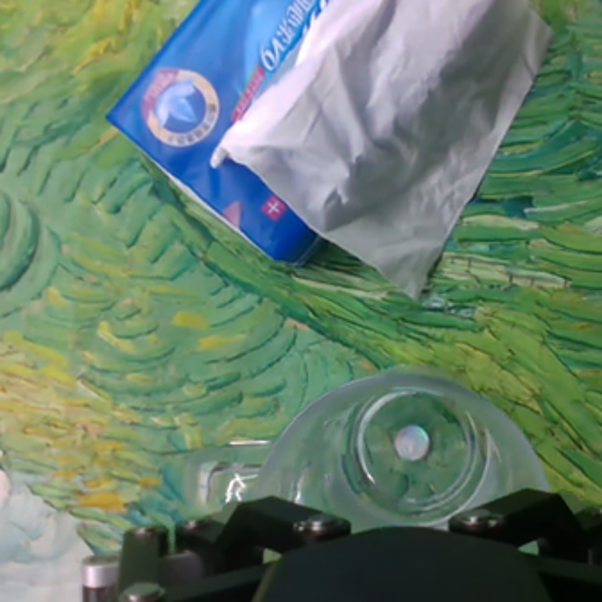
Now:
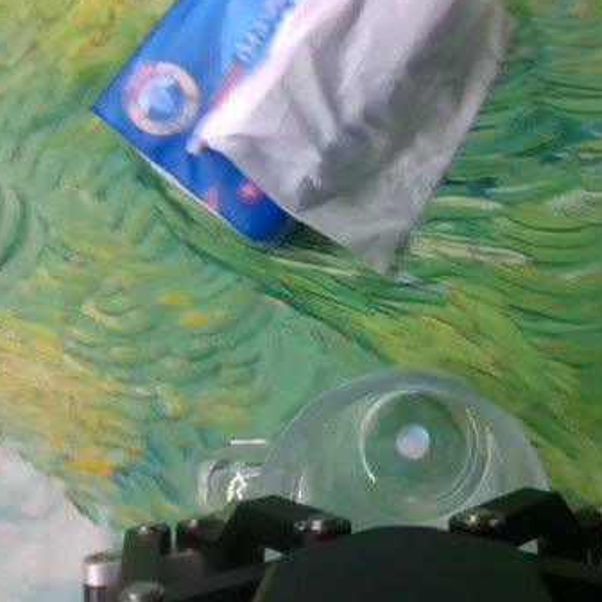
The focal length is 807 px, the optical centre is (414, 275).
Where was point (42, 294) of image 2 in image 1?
[53, 316]
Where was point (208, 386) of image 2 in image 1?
[228, 416]
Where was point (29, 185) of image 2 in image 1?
[41, 199]
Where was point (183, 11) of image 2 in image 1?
[207, 18]
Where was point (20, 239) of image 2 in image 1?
[31, 256]
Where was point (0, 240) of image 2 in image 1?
[10, 258]
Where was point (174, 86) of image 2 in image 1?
[195, 95]
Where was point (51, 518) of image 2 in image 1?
[62, 559]
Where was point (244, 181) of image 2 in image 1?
[270, 197]
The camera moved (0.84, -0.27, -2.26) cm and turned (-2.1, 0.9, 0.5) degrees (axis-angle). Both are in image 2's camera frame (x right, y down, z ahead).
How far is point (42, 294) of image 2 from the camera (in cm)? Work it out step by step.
In image 1: (53, 316)
Lens distortion: small
Corrected for the turn = (53, 316) rotated by (2.1, -0.9, -0.5) degrees = (38, 290)
Parallax in x = 38 - 42 = -4 px, too small to triangulate
Estimated depth ≈ 39.4 cm
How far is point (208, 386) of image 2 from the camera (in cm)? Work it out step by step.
In image 1: (228, 416)
Lens distortion: small
Corrected for the turn = (228, 416) rotated by (2.1, -0.9, -0.5) degrees = (217, 388)
Parallax in x = 217 - 208 = 9 px, too small to triangulate
Estimated depth ≈ 39.2 cm
